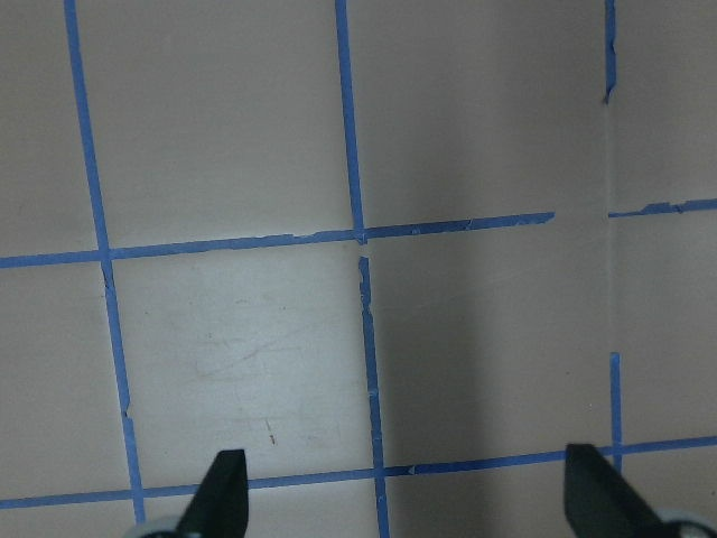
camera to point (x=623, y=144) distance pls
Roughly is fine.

48 cm

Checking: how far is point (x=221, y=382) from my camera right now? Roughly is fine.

50 cm

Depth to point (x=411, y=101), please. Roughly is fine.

47 cm

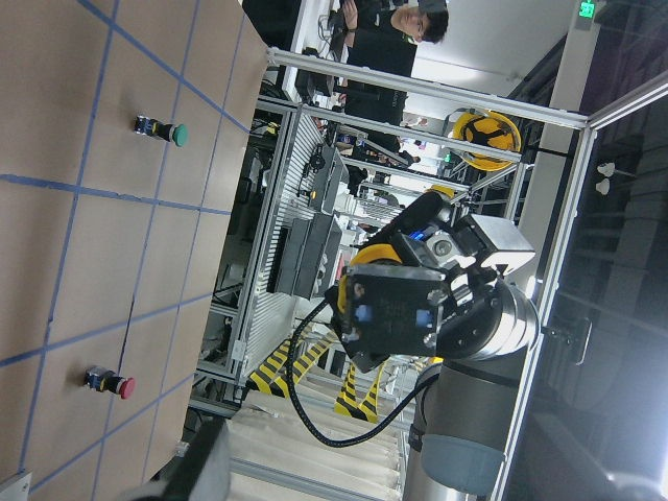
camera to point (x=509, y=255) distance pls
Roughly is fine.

35 cm

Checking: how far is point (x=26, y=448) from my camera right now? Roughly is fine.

70 cm

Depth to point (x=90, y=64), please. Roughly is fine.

63 cm

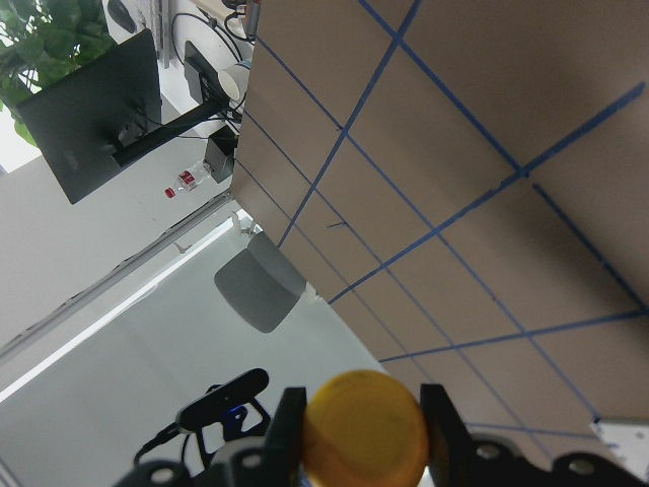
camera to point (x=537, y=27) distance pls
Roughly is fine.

48 cm

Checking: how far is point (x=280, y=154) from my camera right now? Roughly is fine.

109 cm

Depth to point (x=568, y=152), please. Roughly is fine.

55 cm

